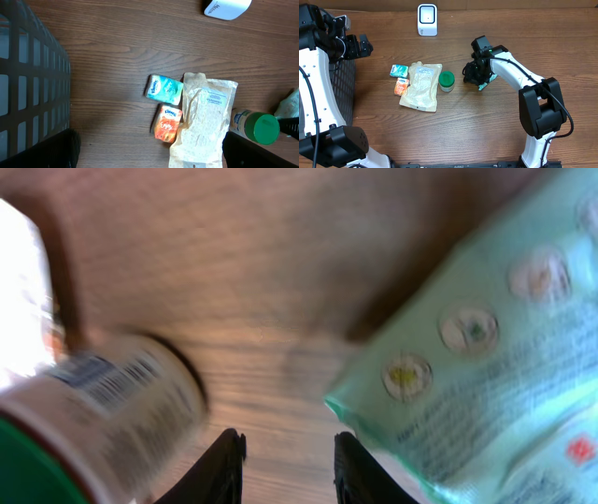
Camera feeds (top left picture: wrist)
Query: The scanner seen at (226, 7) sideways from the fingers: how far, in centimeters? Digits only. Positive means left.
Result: -17.2
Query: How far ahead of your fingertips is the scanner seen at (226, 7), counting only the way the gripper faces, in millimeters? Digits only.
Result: 309
